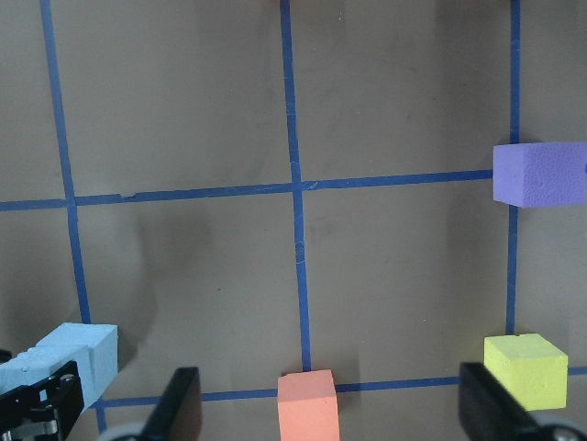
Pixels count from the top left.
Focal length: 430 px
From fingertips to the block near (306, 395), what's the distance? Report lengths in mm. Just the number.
316
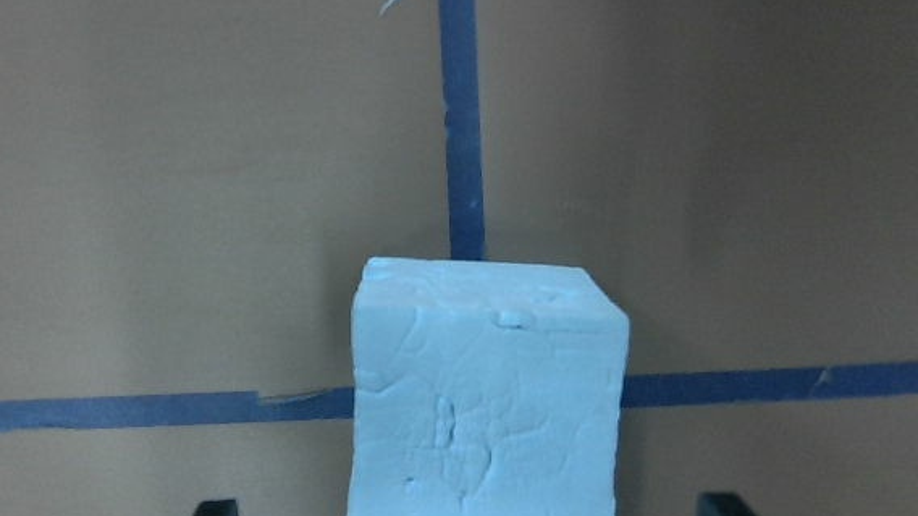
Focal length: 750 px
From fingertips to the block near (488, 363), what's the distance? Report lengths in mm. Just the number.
33
